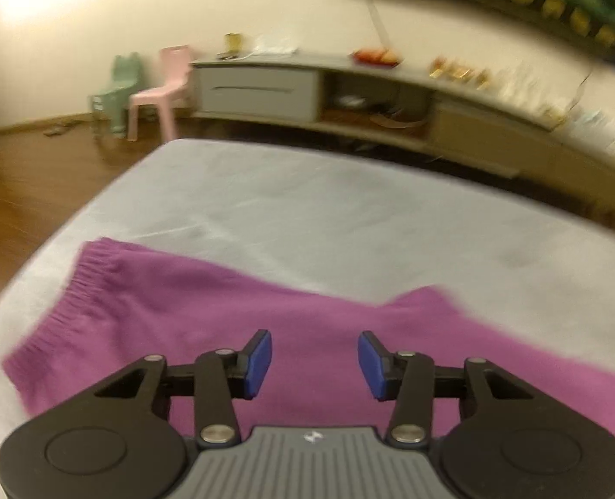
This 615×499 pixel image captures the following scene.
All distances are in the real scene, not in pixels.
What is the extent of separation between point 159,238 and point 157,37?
1927 mm

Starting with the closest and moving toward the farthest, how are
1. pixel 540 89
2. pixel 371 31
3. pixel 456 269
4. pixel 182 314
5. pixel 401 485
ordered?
pixel 401 485
pixel 182 314
pixel 456 269
pixel 540 89
pixel 371 31

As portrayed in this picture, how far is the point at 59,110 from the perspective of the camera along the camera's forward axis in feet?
6.603

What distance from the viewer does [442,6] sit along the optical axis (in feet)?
3.547

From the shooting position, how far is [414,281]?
281 millimetres

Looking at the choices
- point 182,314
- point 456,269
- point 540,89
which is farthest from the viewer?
point 540,89

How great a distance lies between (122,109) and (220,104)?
0.788 m

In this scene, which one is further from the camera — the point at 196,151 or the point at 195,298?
the point at 196,151

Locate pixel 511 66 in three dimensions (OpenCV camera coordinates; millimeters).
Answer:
(973, -905, 1143)

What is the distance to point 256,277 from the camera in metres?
0.279

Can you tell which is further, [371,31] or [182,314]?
[371,31]

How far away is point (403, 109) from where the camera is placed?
140.1 cm

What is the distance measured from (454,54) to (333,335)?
1573 mm

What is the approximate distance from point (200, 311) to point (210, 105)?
1.452 metres

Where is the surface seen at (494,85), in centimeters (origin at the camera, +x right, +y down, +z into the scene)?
(88.5, -80.6, 121.3)

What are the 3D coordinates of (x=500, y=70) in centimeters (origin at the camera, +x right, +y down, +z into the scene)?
(92.3, -88.6, 117.9)

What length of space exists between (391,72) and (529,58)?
2.425 ft

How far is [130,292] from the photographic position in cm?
22.8

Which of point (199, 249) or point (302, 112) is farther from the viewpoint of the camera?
point (302, 112)

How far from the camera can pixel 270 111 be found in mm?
1356

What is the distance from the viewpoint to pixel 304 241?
12.47 inches

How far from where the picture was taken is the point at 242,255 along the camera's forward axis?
29.8cm

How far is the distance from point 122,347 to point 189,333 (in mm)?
53
